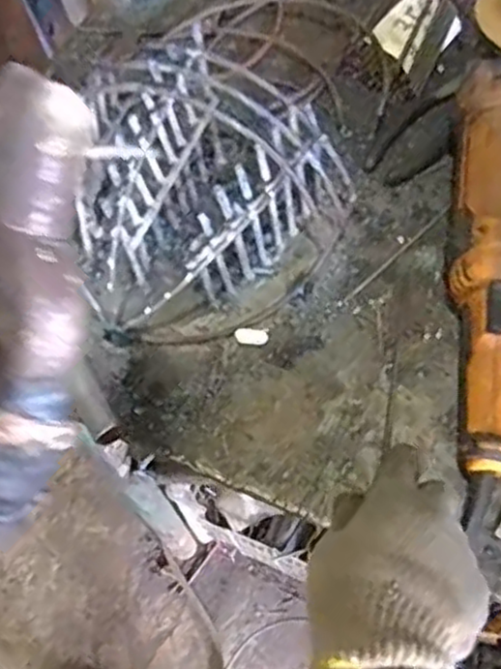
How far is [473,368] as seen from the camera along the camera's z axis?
1.530 ft

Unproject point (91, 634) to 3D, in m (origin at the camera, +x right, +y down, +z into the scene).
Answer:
(-0.292, 0.551, 1.282)

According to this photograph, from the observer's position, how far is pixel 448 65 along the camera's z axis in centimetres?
66.7

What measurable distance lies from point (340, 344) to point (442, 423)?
0.317 feet

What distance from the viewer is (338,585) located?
36.1 cm

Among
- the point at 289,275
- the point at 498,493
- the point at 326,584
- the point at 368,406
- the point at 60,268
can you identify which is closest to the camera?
the point at 60,268

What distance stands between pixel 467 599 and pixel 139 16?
0.632m

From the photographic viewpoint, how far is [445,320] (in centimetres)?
52.8

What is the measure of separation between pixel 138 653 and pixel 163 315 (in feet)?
3.036

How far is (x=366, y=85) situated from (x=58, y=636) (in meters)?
1.098

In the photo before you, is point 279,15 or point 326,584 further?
point 279,15

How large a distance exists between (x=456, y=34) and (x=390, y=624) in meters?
0.548

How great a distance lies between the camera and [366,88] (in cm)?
65.5

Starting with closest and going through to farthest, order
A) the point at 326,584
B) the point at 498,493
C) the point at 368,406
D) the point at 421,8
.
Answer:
the point at 326,584
the point at 498,493
the point at 368,406
the point at 421,8

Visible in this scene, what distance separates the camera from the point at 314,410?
50.4 cm

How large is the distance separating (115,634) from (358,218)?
1.002 meters

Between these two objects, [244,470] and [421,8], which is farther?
[421,8]

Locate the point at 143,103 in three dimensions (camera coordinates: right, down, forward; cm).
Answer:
(-7.2, -15.7, 51.8)

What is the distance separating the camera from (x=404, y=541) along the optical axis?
366 millimetres

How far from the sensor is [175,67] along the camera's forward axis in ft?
1.723

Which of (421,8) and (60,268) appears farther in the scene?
(421,8)

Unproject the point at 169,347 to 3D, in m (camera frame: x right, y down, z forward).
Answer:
(-0.059, 0.011, 0.540)

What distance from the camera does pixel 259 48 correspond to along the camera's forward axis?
69.1cm
